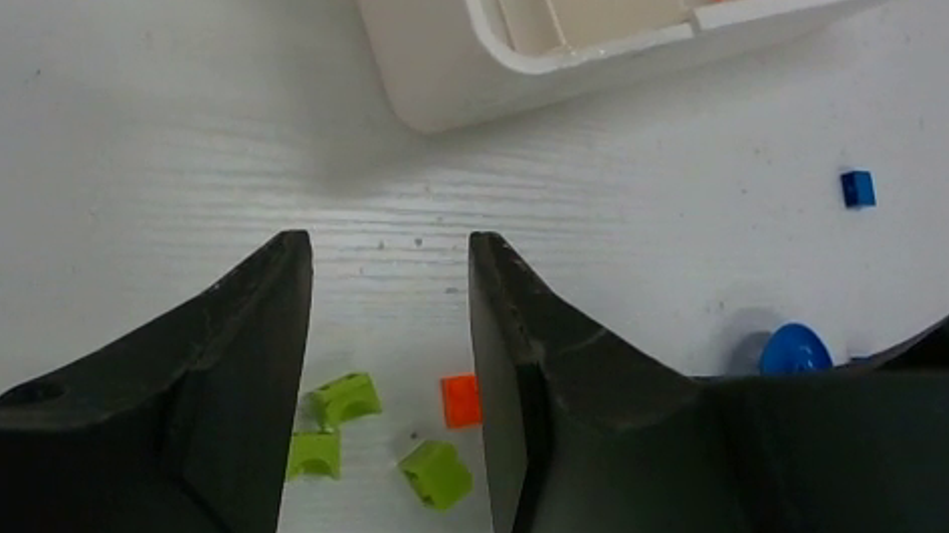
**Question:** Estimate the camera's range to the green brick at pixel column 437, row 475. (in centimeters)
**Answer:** 23.9 cm

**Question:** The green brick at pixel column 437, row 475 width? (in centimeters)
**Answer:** 1.7 cm

